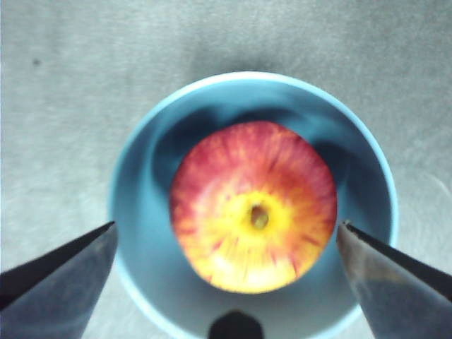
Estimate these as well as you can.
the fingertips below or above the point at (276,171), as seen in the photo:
below
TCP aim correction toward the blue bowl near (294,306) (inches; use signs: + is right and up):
(0.8, -0.1)
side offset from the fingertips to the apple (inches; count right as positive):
0.3
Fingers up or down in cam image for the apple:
up
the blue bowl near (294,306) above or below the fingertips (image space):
below
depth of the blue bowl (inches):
3.9
